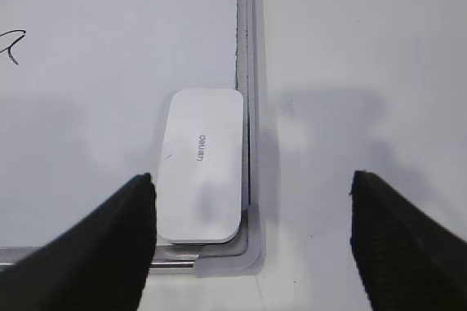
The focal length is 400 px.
**Question:** open gripper how much for the white eraser in centimetres?
**Answer:** 6.0cm.

